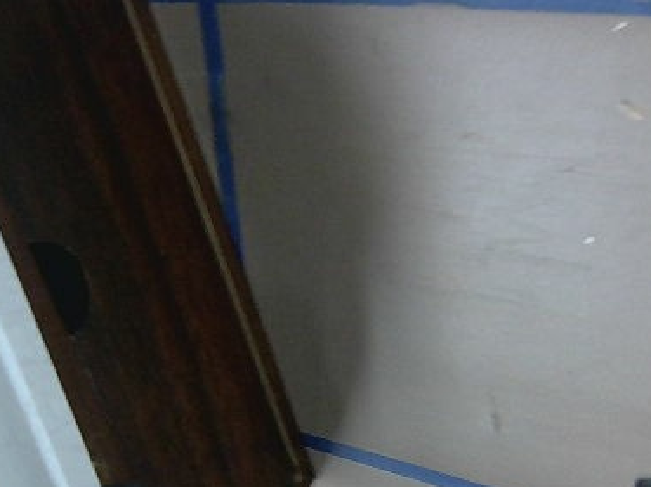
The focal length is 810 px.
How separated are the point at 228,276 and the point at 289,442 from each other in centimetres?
10.0

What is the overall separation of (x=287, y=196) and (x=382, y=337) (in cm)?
8.1

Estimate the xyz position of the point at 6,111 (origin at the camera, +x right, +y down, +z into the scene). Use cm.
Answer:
(-11.6, -4.8, 30.0)

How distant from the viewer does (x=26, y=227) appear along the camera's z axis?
0.991ft

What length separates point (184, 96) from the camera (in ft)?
1.256

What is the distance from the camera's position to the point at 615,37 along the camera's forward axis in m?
0.292

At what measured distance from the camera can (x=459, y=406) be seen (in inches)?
15.18

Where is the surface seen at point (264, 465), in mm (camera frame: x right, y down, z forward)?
(-31, 114, 410)

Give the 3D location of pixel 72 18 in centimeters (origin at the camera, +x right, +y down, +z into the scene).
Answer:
(-10.1, -9.0, 33.3)

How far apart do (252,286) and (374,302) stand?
6.7 cm

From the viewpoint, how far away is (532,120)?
0.317 metres

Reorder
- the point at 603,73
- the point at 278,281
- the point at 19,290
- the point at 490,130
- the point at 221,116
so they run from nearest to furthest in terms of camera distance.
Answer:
the point at 19,290 → the point at 603,73 → the point at 490,130 → the point at 221,116 → the point at 278,281

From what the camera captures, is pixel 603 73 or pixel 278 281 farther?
pixel 278 281

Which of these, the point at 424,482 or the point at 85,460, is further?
the point at 424,482

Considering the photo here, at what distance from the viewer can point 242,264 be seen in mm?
408

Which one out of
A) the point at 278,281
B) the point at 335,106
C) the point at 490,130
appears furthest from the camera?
the point at 278,281

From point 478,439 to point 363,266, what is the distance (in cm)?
10.2

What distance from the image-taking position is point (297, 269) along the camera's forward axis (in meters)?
0.396

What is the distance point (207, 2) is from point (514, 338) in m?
0.199

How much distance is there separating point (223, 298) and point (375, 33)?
0.477ft

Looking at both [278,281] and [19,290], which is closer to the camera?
[19,290]

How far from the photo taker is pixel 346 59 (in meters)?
0.342

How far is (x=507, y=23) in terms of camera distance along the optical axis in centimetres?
30.7
